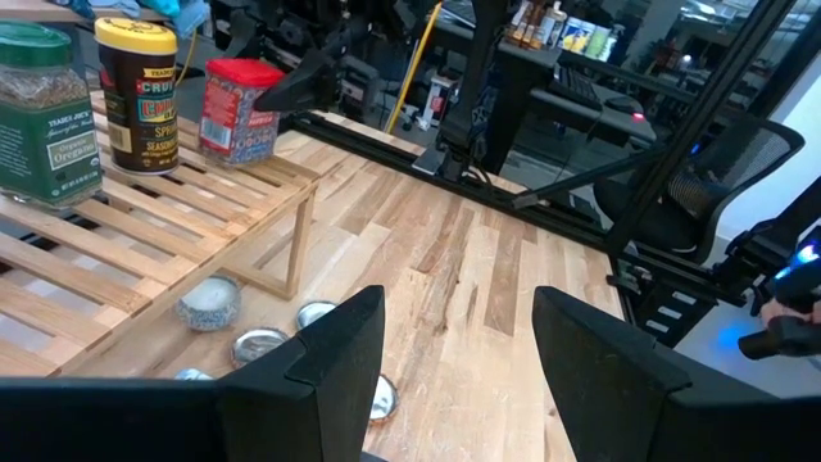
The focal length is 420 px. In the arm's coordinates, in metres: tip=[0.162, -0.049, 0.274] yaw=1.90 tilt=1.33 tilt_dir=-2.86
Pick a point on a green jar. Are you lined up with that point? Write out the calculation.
Green jar: at (49, 158)
Going straight down, the gripper lands: below the picture
Offset right in the picture ~ -0.228 m
Offset up in the picture ~ 0.158 m
Picture right, in the arm's axes = (cos(yaw), sin(yaw)) = (cos(1.90), sin(1.90)) = (-0.323, 0.946)
Picture up, in the arm's axes = (-sin(yaw), cos(yaw)) = (-0.946, -0.323)
Move = offset right * picture right + offset up * picture up = -0.228 * (-0.323, 0.946) + 0.158 * (-0.946, -0.323) = (-0.076, -0.267) m
New position = tip + move = (0.162, -0.049) + (-0.076, -0.267) = (0.086, -0.316) m
Length of the move = sqrt((-0.076)**2 + (-0.267)**2) = 0.278 m
Lined up (within 0.02 m)? 0.278 >= 0.02, so no
